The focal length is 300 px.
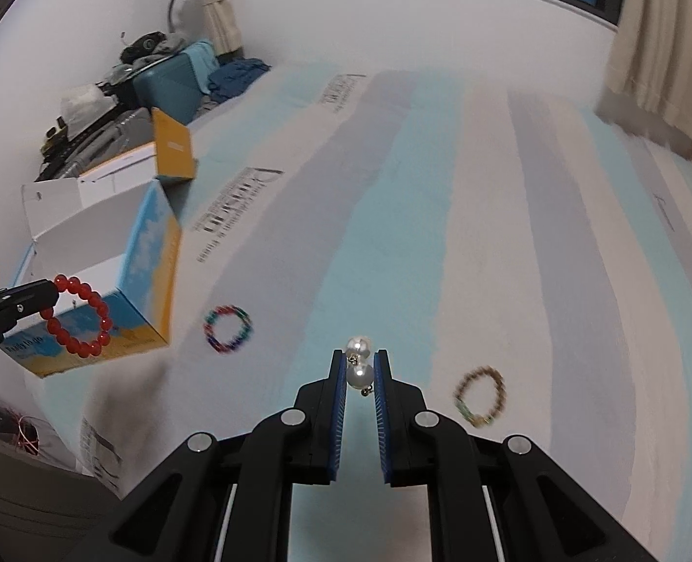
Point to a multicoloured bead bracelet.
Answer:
(227, 328)

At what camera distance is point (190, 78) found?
83.1cm

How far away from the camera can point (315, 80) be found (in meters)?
0.876

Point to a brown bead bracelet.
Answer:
[480, 395]

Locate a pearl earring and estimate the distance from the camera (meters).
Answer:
[358,373], 0.114 meters

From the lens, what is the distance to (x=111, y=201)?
381 millimetres

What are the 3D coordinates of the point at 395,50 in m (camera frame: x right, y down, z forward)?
(0.165, -0.842, 0.851)

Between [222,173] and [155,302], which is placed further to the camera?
[222,173]

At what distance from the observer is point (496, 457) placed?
0.059 meters

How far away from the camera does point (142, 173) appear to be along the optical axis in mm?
565

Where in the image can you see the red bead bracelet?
(78, 315)

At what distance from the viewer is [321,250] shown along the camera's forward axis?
424 millimetres

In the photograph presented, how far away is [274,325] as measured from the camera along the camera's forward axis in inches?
13.86

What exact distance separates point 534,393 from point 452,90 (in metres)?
0.901

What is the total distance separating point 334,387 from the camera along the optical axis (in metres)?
0.091

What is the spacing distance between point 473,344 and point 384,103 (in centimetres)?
73.1

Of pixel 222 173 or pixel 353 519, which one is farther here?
pixel 222 173

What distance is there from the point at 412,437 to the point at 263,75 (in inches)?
50.20

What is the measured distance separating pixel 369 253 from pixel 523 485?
0.381 meters

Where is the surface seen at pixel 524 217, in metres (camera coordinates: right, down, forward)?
(0.311, -0.113, 0.452)

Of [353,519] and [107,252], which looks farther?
[107,252]
